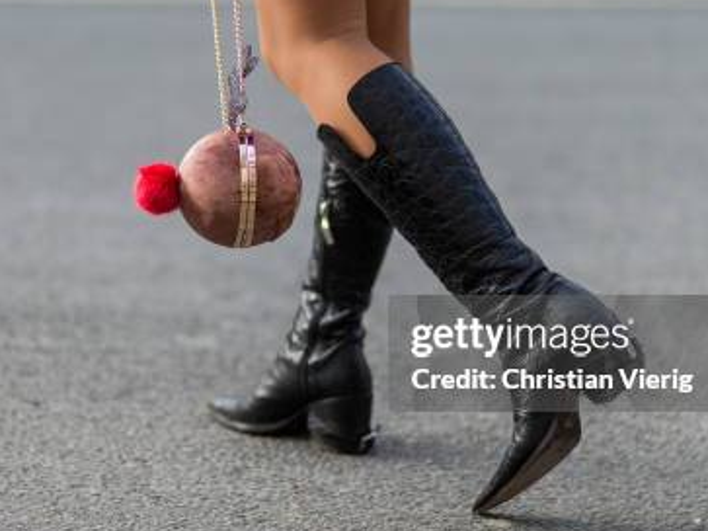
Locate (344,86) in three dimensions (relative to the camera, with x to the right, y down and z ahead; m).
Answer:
(-0.01, -0.26, 3.18)

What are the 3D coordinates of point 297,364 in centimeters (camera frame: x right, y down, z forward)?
(-10, 17, 372)

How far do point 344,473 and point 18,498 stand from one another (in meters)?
0.55

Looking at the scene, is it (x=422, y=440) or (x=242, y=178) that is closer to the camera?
(x=242, y=178)

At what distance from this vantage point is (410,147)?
314 cm

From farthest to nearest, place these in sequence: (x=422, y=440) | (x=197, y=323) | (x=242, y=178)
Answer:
(x=197, y=323) → (x=422, y=440) → (x=242, y=178)

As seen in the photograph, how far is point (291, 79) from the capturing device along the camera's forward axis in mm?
3261

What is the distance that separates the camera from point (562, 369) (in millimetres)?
3101

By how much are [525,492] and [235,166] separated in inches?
30.3

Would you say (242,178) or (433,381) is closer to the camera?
(242,178)

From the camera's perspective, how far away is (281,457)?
3673mm

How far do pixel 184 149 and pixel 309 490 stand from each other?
123 inches

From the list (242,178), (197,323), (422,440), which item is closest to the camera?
(242,178)

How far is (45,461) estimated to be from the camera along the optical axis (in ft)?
11.8

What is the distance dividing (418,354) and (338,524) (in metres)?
0.76

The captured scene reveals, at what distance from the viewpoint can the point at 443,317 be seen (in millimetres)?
4018

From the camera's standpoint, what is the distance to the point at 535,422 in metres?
3.14

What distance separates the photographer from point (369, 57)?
3.20 m

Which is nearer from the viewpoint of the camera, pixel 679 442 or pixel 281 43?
pixel 281 43

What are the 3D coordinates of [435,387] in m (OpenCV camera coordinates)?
(0.15, 0.22, 3.96)

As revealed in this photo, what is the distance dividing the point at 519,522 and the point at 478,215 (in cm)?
51

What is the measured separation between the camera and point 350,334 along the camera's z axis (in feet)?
12.1

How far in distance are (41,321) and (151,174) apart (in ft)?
4.96
